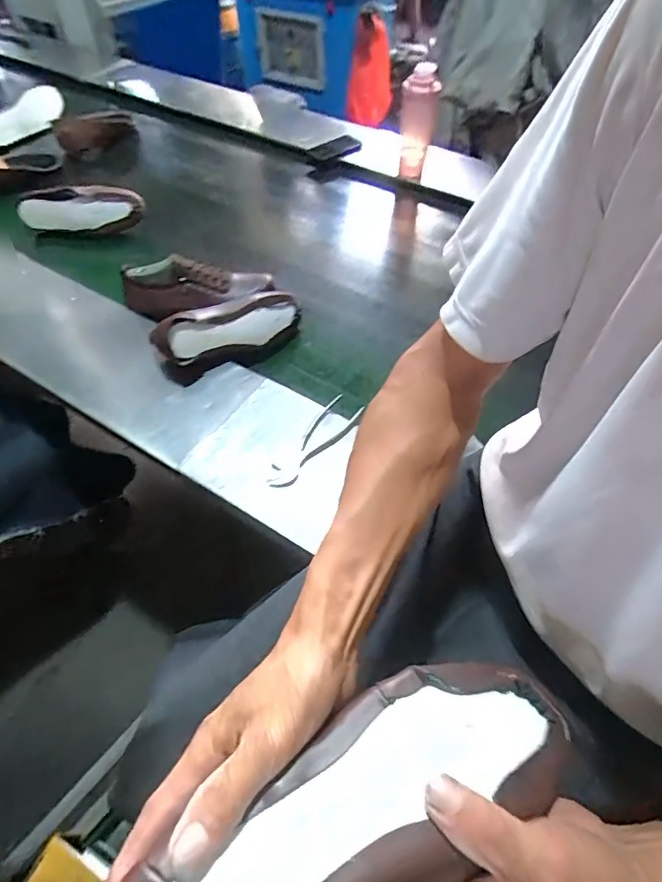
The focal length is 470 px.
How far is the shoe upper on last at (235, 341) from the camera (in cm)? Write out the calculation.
Edge pixels: (159, 354), (300, 312)
Real size ≈ 26.5 cm
Size in the image = √((300 - 159)² + (354 - 312)²) = 147 px
Distance = focal length × real size / size in the image = 470 × 26.5 / 147 = 84.7 cm
